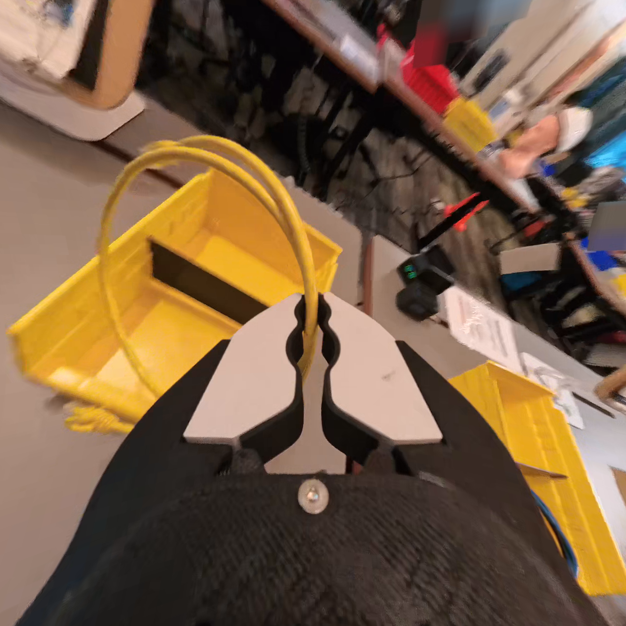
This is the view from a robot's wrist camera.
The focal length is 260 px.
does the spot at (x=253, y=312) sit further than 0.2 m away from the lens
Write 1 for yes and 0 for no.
1
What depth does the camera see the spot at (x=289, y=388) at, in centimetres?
About 7.7 cm.
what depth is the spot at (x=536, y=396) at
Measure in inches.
About 20.5 in.
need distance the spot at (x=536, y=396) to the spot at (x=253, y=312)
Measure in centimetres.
About 57.5 cm.
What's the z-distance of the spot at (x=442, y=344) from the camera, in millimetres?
About 577 mm.
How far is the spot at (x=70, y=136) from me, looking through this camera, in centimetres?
About 37.4 cm.
